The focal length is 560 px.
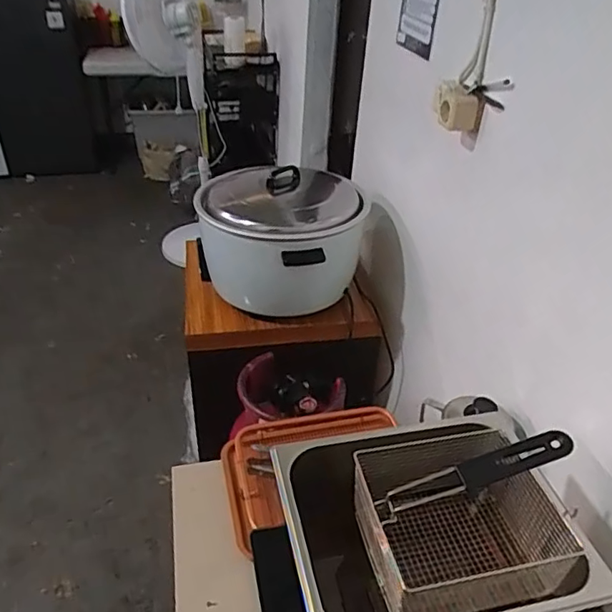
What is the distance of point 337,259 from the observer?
4.400 feet

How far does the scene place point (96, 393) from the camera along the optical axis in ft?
6.623

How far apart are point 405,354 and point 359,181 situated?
1.785ft

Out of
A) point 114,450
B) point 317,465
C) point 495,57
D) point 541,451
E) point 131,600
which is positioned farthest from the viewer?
point 114,450

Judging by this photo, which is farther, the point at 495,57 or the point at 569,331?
the point at 569,331

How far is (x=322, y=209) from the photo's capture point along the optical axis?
1.316 m

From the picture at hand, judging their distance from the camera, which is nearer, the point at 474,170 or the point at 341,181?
the point at 474,170

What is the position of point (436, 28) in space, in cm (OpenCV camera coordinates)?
(26.3, -55.9, 112.7)

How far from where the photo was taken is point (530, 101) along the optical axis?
0.931m

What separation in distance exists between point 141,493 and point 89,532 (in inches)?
6.72

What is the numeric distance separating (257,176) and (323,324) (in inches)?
16.47

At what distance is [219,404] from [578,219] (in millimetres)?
1015

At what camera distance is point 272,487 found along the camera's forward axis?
0.949 meters

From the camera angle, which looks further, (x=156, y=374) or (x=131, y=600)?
(x=156, y=374)

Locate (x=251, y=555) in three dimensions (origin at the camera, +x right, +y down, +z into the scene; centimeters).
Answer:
(-8.4, 38.2, 85.3)

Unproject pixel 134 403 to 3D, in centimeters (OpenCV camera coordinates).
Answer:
(-61.3, 34.9, 200.0)

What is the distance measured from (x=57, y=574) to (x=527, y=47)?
62.26 inches

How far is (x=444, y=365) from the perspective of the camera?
1.372 m

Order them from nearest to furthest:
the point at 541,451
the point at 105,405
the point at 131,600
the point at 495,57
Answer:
1. the point at 541,451
2. the point at 495,57
3. the point at 131,600
4. the point at 105,405

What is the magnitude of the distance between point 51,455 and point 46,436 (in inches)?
4.39

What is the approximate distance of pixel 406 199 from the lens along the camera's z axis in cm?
137.9

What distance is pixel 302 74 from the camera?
2379mm

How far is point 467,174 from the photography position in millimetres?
1114
